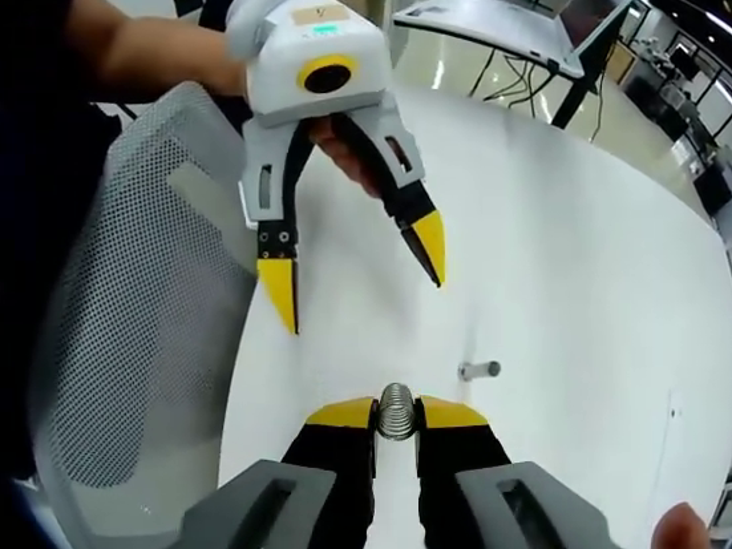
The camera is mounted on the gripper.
> Of the two, the surface at (598, 278) and the surface at (189, 476), which is closest to the camera? Answer in a sentence.
For the surface at (598, 278) versus the surface at (189, 476), closer to the camera is the surface at (189, 476).
> Judging from the image, how far is the surface at (474, 241) from the surface at (323, 176)? Answer in a sentence.
The direct distance between the surface at (474, 241) and the surface at (323, 176) works out to 18.3 cm.
> Less than 50 cm from the camera: is that where the surface at (183, 380) is? (Y/N)
Y
> How far apart, point to point, are the surface at (429, 81) and the surface at (598, 278)? Answer in a sentence.
The surface at (429, 81) and the surface at (598, 278) are 188.5 cm apart.
> What's the range from the camera to the surface at (323, 176)? Answer in a sentence.
The camera's distance to the surface at (323, 176) comes out to 30.8 cm.
> Tell me how much more distant the surface at (429, 81) is than the surface at (550, 162). Answer in a sentence.
In this image, the surface at (429, 81) is behind the surface at (550, 162) by roughly 124.8 cm.
> What's the z-distance of the surface at (474, 241) from the camera? Answer in a sentence.
From the viewpoint of this photo, the surface at (474, 241) is 27.7 cm away.
> what is distance between the surface at (189, 476) and the surface at (550, 162)
Answer in a sentence.
Between the surface at (189, 476) and the surface at (550, 162), the distance is 60.7 cm.
